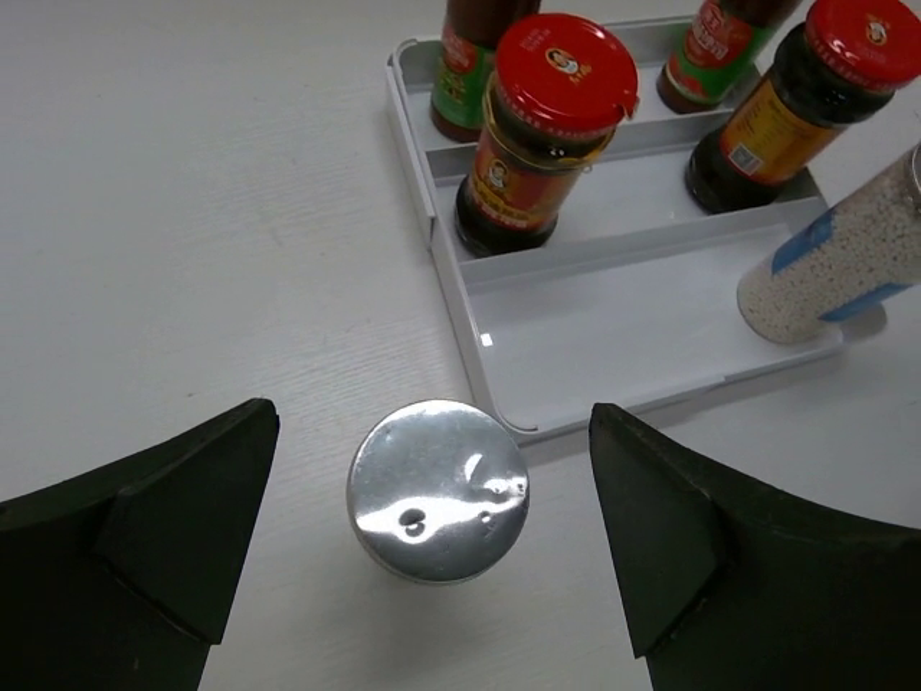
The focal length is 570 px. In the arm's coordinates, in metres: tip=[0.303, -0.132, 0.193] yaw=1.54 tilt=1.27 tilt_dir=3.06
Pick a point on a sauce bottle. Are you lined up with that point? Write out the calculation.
Sauce bottle: at (475, 22)
Where the gripper would land if lowered vertically: (417, 443)
Offset right in the picture ≈ 0.029 m
Offset up in the picture ≈ 0.242 m
Picture right, in the arm's axes = (cos(yaw), sin(yaw)) = (cos(1.54), sin(1.54)) = (0.031, 1.000)
Picture up, in the arm's axes = (-sin(yaw), cos(yaw)) = (-1.000, 0.031)
Move = offset right * picture right + offset up * picture up = 0.029 * (0.031, 1.000) + 0.242 * (-1.000, 0.031) = (-0.241, 0.037) m
Goal = tip + move = (0.303, -0.132) + (-0.241, 0.037) = (0.062, -0.095) m
Distance to move = sqrt((-0.241)^2 + 0.037^2) = 0.244 m
Lined up (within 0.02 m)? 0.244 >= 0.02, so no
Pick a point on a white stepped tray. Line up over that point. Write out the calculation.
White stepped tray: at (619, 313)
Where the gripper would land if lowered vertically: (417, 443)
Offset right in the picture ≈ 0.141 m
Offset up in the picture ≈ 0.122 m
Picture right, in the arm's axes = (cos(yaw), sin(yaw)) = (cos(1.54), sin(1.54)) = (0.031, 1.000)
Picture up, in the arm's axes = (-sin(yaw), cos(yaw)) = (-1.000, 0.031)
Move = offset right * picture right + offset up * picture up = 0.141 * (0.031, 1.000) + 0.122 * (-1.000, 0.031) = (-0.118, 0.145) m
Goal = tip + move = (0.303, -0.132) + (-0.118, 0.145) = (0.185, 0.013) m
Distance to move = sqrt((-0.118)^2 + 0.145^2) = 0.187 m
Lined up before moving (within 0.02 m)? 0.187 >= 0.02, so no
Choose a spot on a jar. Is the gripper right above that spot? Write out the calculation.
Jar: at (564, 82)
Where the gripper would land if lowered vertically: (417, 443)
Offset right in the picture ≈ 0.060 m
Offset up in the picture ≈ 0.162 m
Picture right, in the arm's axes = (cos(yaw), sin(yaw)) = (cos(1.54), sin(1.54)) = (0.031, 1.000)
Picture up, in the arm's axes = (-sin(yaw), cos(yaw)) = (-1.000, 0.031)
Move = offset right * picture right + offset up * picture up = 0.060 * (0.031, 1.000) + 0.162 * (-1.000, 0.031) = (-0.160, 0.065) m
Goal = tip + move = (0.303, -0.132) + (-0.160, 0.065) = (0.143, -0.067) m
Distance to move = sqrt((-0.160)^2 + 0.065^2) = 0.173 m
Lined up (within 0.02 m)? 0.173 >= 0.02, so no
